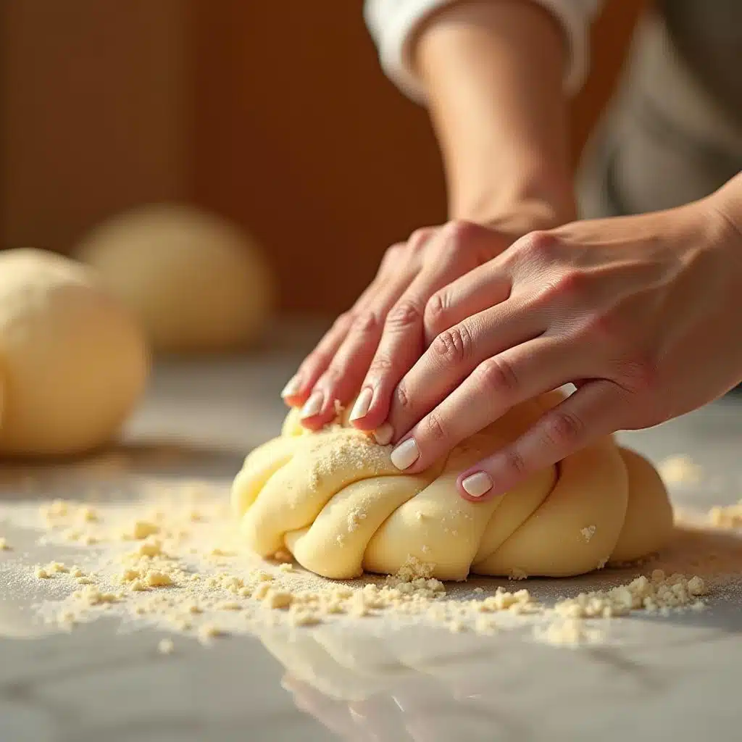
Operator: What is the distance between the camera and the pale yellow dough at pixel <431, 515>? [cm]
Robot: 87.4 centimeters
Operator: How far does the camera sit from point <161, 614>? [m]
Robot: 0.831 meters
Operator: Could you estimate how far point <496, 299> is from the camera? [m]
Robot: 0.898 meters
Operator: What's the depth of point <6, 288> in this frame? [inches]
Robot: 45.1 inches
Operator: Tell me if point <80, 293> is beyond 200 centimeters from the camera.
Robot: nope
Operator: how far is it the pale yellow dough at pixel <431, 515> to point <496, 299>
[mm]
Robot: 119 millimeters
